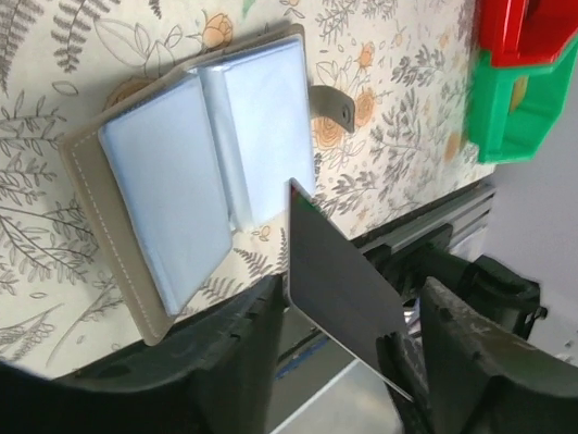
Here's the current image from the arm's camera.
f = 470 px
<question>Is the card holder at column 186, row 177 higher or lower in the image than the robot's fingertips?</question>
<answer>Higher</answer>
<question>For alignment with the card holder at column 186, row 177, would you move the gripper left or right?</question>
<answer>Left</answer>
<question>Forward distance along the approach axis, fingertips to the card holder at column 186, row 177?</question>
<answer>2.7 inches</answer>
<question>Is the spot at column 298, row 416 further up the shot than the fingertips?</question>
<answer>No</answer>
